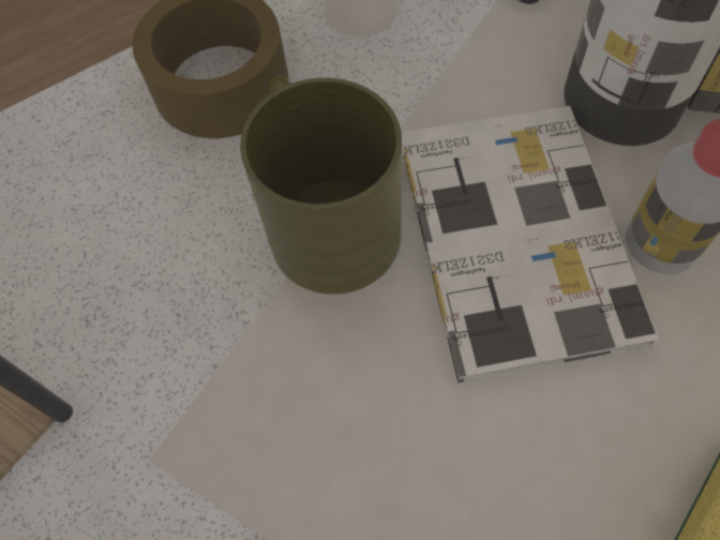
### Determine whether the mug at 326,165 or the bottle at 692,197 is closer to the camera.
the bottle

### In this picture, how far from the camera is the book at 522,244, in centimetres?
46.7 centimetres

### What's the distance from my viewpoint to the point at 694,482, in centimetres?
40.6 centimetres

### Estimate the distance between the camera and the point at 588,360. [centimetres]
44.2 centimetres

### What's the depth of the point at 455,136 in this frame, in centimetres?
50.8 centimetres

### Could you check if the point at 360,208 is closer to the camera than 50 centimetres?
yes

### Could you estimate how far the point at 533,225 is from the camera, in centimetres?
47.3 centimetres

